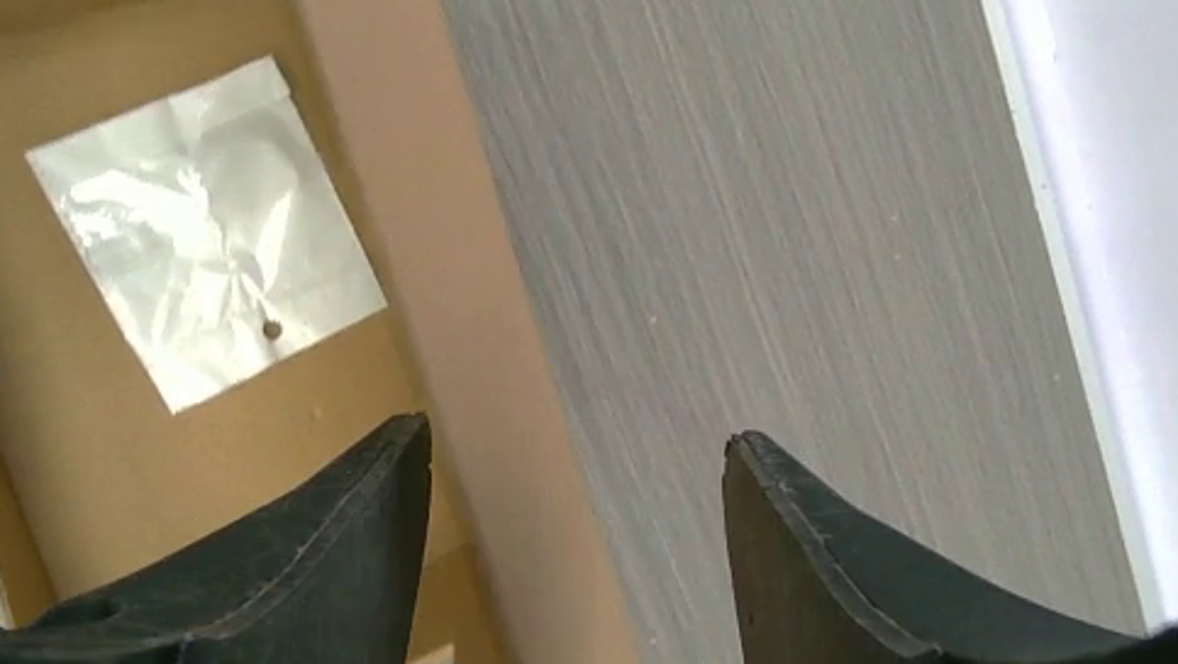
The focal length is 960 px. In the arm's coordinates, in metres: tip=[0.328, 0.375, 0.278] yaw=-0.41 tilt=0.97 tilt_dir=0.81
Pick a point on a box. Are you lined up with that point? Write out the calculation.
Box: pixel (91, 482)
Spot straight below the gripper: (295, 375)
Offset right in the image ≈ -0.073 m
Offset up in the image ≈ -0.038 m
Image right, in the arm's axes = (cos(yaw), sin(yaw)) = (cos(-0.41), sin(-0.41)) = (0.917, -0.399)
Image up, in the arm's axes = (-sin(yaw), cos(yaw)) = (0.399, 0.917)
Move = offset right × image right + offset up × image up = -0.073 × (0.917, -0.399) + (-0.038) × (0.399, 0.917) = (-0.082, -0.006) m
New position = tip + move = (0.328, 0.375) + (-0.082, -0.006) = (0.246, 0.369) m
Distance to move = √((-0.082)² + (-0.006)²) = 0.082 m
Lined up (within 0.02 m)? 0.082 ≥ 0.02, so no
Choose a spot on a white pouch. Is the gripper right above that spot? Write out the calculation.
White pouch: pixel (201, 208)
Spot straight below the gripper: (295, 375)
Offset right in the image ≈ -0.036 m
Offset up in the image ≈ 0.064 m
Image right, in the arm's axes = (cos(yaw), sin(yaw)) = (cos(-0.41), sin(-0.41)) = (0.917, -0.399)
Image up, in the arm's axes = (-sin(yaw), cos(yaw)) = (0.399, 0.917)
Move = offset right × image right + offset up × image up = -0.036 × (0.917, -0.399) + 0.064 × (0.399, 0.917) = (-0.007, 0.073) m
New position = tip + move = (0.328, 0.375) + (-0.007, 0.073) = (0.321, 0.448) m
Distance to move = √((-0.007)² + 0.073²) = 0.073 m
Lined up (within 0.02 m)? 0.073 ≥ 0.02, so no
